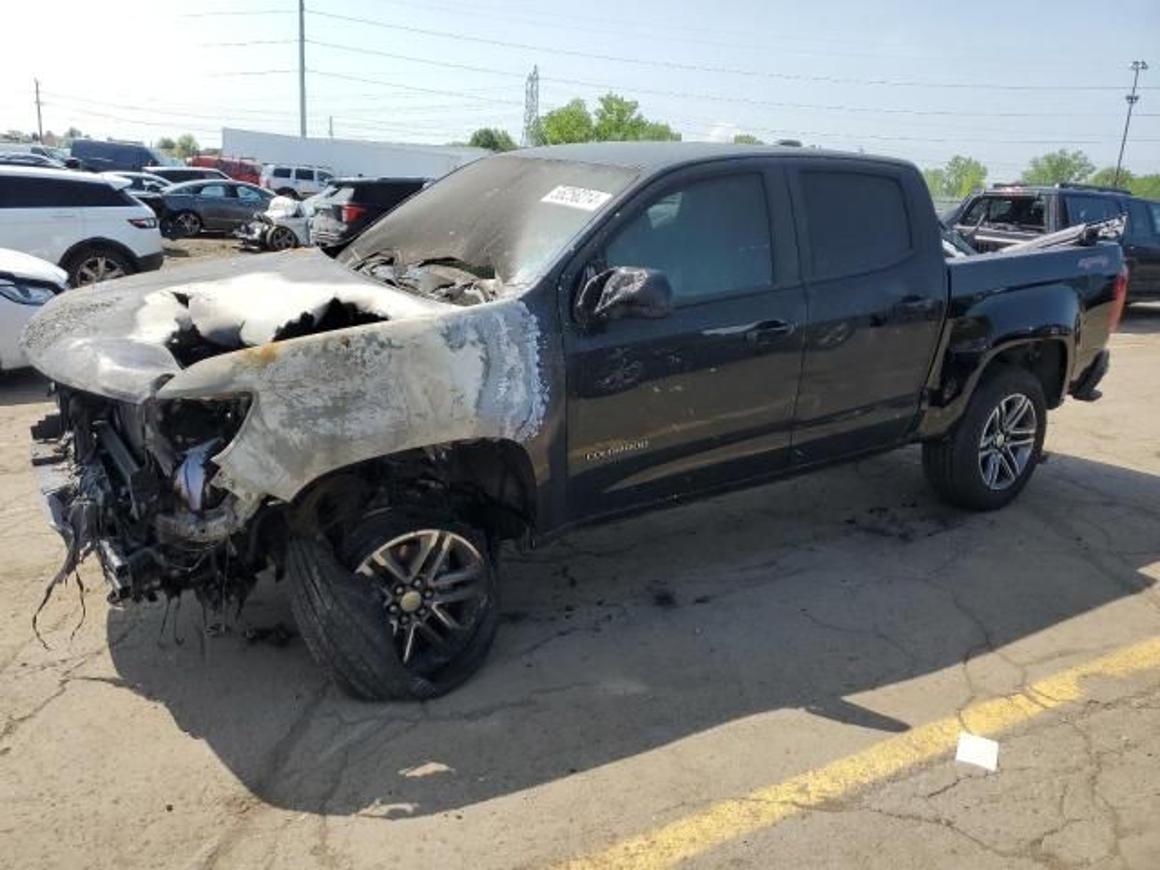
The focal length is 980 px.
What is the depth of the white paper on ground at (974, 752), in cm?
327.1
